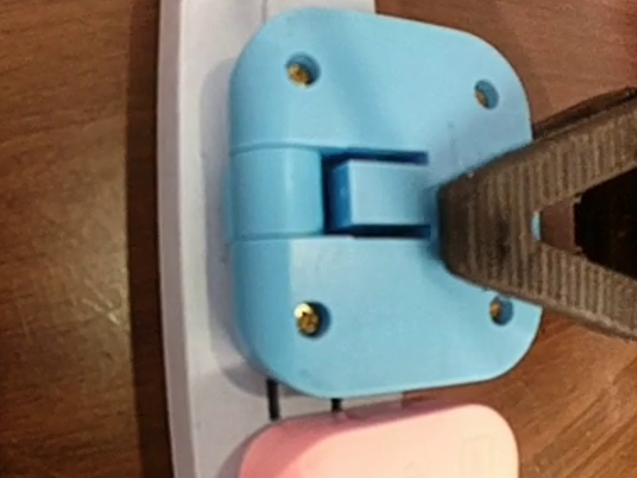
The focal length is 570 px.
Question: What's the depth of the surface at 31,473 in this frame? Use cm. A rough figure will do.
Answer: 10

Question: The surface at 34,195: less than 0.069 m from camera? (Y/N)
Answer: N

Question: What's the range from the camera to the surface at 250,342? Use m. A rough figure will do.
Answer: 0.09

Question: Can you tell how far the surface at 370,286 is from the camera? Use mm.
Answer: 92

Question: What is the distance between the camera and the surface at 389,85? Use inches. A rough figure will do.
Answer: 4

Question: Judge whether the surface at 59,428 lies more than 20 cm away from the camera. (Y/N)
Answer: N

